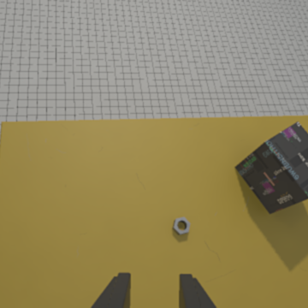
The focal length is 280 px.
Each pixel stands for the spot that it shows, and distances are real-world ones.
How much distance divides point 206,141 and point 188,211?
0.368 ft

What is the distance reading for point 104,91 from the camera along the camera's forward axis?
114.7 cm

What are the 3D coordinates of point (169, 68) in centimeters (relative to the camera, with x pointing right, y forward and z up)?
(7.2, 125.9, 38.1)

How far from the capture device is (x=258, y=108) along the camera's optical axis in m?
1.257

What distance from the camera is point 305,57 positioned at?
57.39 inches

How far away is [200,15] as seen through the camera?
4.724 feet

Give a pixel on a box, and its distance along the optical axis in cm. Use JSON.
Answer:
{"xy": [286, 169], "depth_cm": 33.0}

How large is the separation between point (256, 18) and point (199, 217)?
1477 millimetres

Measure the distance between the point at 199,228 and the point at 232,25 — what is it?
1366 mm

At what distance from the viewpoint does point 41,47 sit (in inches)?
46.38

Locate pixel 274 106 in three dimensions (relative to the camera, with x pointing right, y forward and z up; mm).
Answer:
(550, 1280, 214)

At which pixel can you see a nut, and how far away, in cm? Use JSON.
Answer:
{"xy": [186, 224], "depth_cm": 36.0}

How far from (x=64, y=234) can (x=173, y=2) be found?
1.418 m

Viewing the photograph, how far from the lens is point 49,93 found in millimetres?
1096

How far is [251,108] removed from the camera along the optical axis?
1251mm

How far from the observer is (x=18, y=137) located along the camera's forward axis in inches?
14.74
